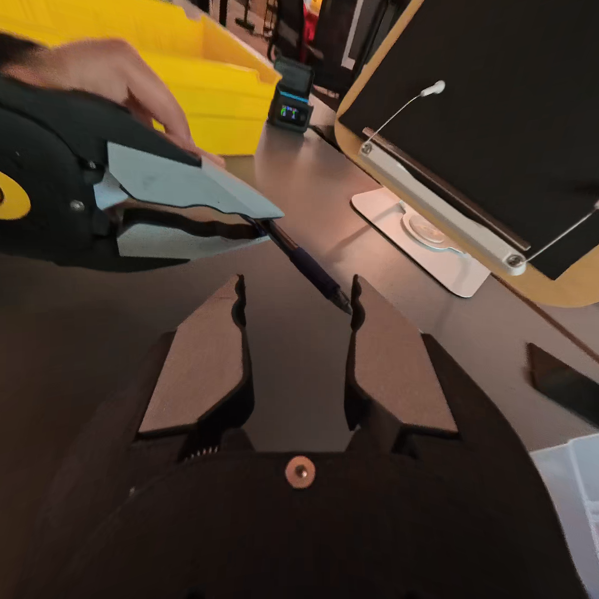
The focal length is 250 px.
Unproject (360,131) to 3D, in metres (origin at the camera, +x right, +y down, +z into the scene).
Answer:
(0.072, -0.200, 0.299)

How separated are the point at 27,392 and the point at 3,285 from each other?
3.21 inches

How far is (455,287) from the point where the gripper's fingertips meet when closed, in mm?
280

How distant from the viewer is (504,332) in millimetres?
320

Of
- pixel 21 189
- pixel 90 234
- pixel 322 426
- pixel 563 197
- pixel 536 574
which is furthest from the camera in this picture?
pixel 563 197

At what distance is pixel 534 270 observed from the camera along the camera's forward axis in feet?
0.786

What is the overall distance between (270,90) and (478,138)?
0.801ft

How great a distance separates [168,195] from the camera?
5.43 inches

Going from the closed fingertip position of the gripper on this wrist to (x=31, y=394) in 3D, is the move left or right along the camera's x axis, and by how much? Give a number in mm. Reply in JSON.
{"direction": "left", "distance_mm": 149}

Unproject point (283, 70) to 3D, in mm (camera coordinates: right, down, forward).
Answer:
(-28, -413, 454)

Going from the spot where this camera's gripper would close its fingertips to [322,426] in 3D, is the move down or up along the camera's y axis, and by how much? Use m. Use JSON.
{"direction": "down", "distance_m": 0.105}

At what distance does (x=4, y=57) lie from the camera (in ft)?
0.362

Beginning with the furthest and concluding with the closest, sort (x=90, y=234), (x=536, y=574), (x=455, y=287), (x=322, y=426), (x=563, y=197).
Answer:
1. (x=455, y=287)
2. (x=563, y=197)
3. (x=322, y=426)
4. (x=90, y=234)
5. (x=536, y=574)

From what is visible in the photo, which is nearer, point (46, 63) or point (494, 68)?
point (46, 63)

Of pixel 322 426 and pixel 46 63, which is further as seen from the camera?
pixel 322 426

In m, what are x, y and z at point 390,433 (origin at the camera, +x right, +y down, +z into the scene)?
(0.023, 0.034, 0.064)

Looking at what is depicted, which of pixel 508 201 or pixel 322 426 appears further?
pixel 508 201

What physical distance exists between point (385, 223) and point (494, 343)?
8.38 inches

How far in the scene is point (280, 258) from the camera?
10.59 inches

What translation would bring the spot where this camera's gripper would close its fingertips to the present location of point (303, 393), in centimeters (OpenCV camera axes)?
(0.4, 8.5, 3.7)

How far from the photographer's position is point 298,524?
0.043 meters

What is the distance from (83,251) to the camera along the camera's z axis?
0.144m

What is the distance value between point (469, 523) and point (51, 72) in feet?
0.710

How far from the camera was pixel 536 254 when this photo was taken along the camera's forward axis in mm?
226

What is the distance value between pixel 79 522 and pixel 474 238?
12.04 inches

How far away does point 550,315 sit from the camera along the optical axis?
38.1 cm

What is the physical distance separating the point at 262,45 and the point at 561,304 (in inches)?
223.50
